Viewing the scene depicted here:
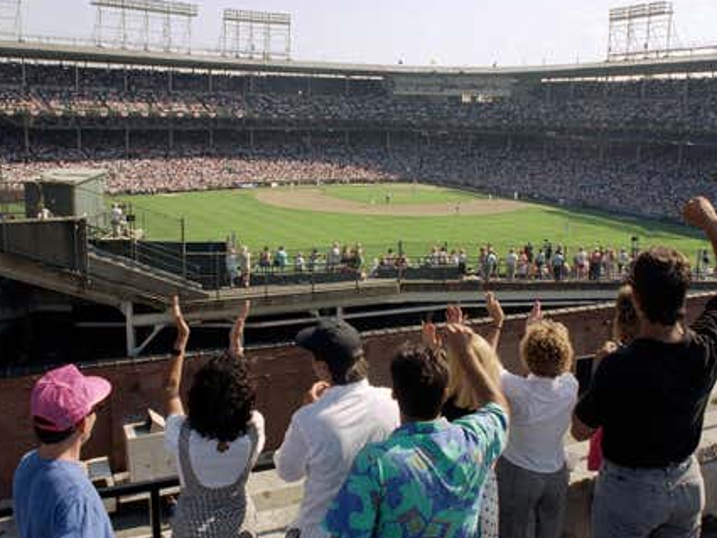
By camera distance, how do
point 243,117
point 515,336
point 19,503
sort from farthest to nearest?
point 243,117 → point 515,336 → point 19,503

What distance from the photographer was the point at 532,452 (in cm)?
412

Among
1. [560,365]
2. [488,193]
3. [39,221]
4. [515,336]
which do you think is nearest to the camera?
[560,365]

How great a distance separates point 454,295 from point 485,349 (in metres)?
19.1

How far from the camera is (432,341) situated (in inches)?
135

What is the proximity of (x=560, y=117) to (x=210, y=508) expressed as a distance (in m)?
69.9

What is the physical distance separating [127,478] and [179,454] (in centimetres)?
1224

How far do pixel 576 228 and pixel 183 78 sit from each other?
45.7m

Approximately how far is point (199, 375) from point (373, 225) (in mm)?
38103

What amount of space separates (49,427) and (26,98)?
6468 cm

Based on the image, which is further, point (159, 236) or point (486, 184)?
point (486, 184)

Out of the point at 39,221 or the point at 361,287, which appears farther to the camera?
the point at 361,287

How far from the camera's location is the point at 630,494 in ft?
11.6

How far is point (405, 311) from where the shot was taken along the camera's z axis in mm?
22100

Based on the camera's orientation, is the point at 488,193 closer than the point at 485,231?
No

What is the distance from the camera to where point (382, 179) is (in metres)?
65.5

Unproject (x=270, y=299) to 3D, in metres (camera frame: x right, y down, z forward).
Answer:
(-2.25, 0.77, 18.92)

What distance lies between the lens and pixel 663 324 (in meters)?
3.41

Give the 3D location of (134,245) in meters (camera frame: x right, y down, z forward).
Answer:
(-5.22, -0.55, 17.09)

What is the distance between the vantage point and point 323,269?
66.6ft

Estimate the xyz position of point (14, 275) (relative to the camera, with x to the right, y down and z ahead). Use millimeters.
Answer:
(-7451, 144, 15869)

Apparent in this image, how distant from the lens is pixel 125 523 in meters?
12.1

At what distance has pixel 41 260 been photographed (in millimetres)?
15846
